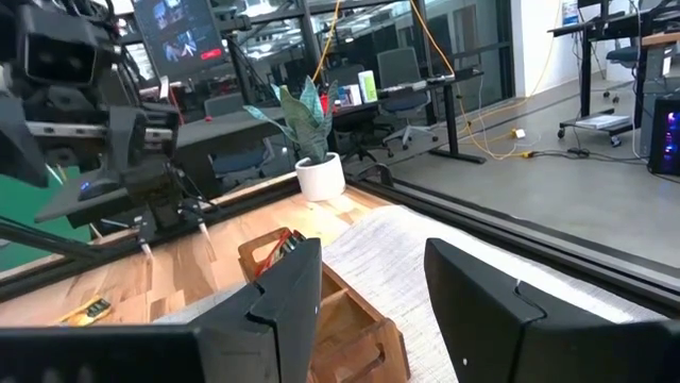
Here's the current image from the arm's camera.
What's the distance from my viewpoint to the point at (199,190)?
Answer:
Around 105.9 cm.
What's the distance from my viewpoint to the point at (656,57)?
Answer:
Around 219.9 cm.
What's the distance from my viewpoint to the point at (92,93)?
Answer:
Around 30.3 cm.
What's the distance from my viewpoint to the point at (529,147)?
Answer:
Around 306.3 cm.
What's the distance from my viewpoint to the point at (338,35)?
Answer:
Around 369.0 cm.
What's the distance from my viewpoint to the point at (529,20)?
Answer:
Around 416.5 cm.
